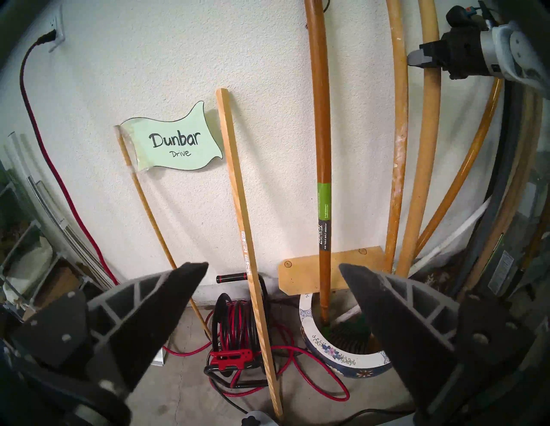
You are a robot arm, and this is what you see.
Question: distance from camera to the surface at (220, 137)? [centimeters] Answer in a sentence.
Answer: The surface at (220, 137) appears at a camera distance of 47.7 centimeters.

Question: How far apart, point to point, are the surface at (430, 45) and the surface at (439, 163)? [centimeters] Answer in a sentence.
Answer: The distance from the surface at (430, 45) to the surface at (439, 163) is 40.1 centimeters.

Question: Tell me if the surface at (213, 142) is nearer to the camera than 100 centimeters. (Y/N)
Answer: Y.

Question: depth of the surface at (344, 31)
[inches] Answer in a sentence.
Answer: The camera sees the surface at (344, 31) at a depth of 14.0 inches.

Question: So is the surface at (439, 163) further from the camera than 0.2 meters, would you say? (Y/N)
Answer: Y.

